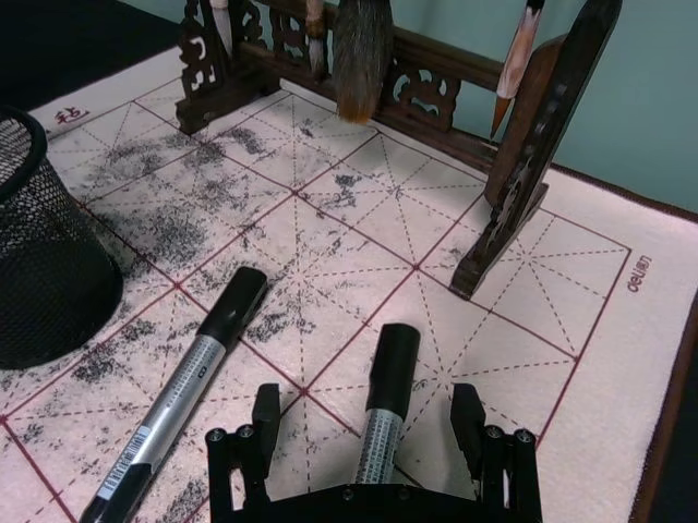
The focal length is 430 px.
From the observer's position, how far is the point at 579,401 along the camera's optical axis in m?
0.207

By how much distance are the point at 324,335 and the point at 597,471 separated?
14.0 cm

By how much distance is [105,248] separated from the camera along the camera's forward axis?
0.872 ft

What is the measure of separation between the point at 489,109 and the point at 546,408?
0.216m

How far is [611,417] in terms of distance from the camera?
0.202 meters

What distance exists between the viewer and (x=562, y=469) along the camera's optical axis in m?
0.187

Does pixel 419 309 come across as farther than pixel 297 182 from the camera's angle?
No

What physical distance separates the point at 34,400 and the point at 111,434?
0.045 meters

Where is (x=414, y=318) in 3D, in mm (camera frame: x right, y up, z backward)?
(36, -31, -237)

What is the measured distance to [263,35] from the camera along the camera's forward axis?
1.202ft

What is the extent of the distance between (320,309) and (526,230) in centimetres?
14.6

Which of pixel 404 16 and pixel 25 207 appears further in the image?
pixel 404 16

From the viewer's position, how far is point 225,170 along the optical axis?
31.4cm

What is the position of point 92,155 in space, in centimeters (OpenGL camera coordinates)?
(-19.6, 8.2, -32.4)

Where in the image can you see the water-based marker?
(395, 360)

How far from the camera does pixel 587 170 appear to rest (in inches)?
12.28

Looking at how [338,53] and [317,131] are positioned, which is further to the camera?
[317,131]

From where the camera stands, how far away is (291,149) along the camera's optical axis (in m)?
0.331
